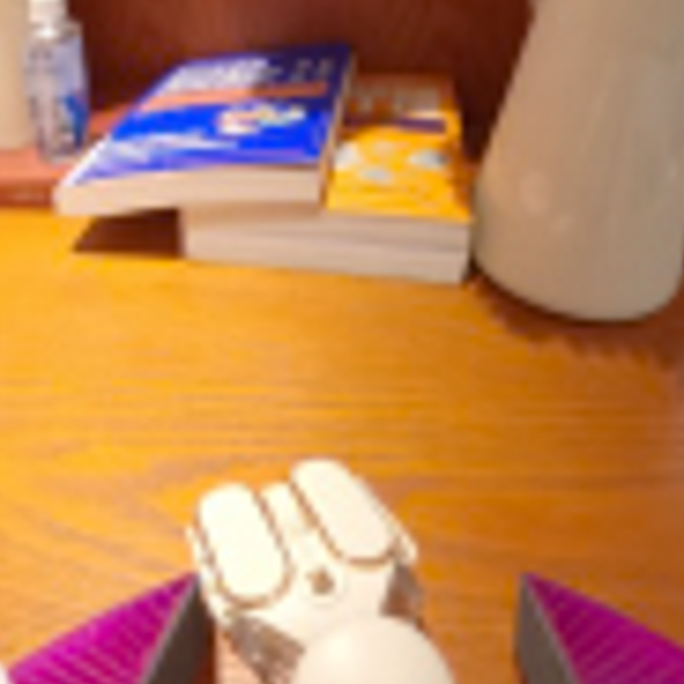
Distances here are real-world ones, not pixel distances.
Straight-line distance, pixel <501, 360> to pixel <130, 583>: 19 cm.
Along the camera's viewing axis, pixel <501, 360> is 29 cm out.
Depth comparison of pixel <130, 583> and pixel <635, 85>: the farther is pixel <635, 85>.
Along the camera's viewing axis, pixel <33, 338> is 30 cm out.
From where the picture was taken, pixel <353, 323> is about 31 cm away.
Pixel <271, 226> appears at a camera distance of 33 cm.
